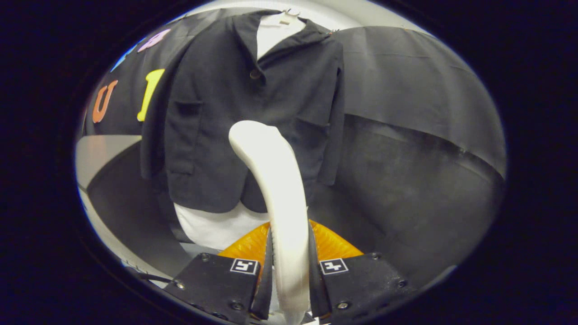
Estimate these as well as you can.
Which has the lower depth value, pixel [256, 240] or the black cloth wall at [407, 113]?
pixel [256, 240]
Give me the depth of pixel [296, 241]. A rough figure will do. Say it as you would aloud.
nine centimetres
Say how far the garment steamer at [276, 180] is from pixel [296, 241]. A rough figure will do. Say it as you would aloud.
six centimetres
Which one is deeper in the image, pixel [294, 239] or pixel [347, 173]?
pixel [347, 173]
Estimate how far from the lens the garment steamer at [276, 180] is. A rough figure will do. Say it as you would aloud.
eleven centimetres
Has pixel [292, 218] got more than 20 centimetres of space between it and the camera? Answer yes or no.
no
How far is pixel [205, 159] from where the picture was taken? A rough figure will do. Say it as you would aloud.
eighteen centimetres
